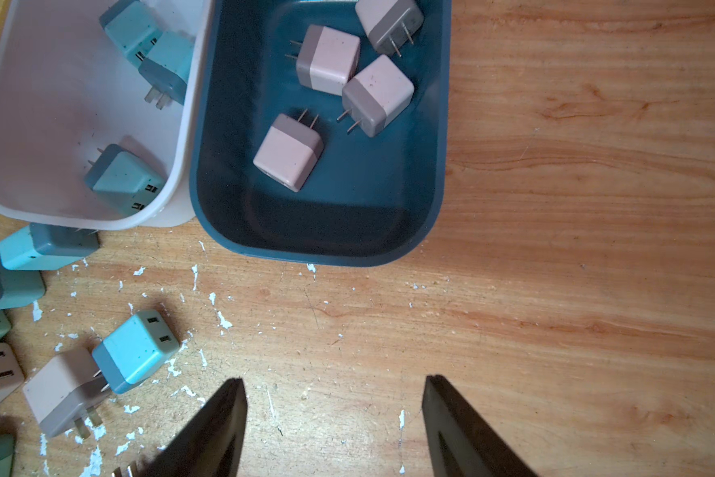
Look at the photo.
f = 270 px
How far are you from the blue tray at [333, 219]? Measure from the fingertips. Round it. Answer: Distance is 15 centimetres.
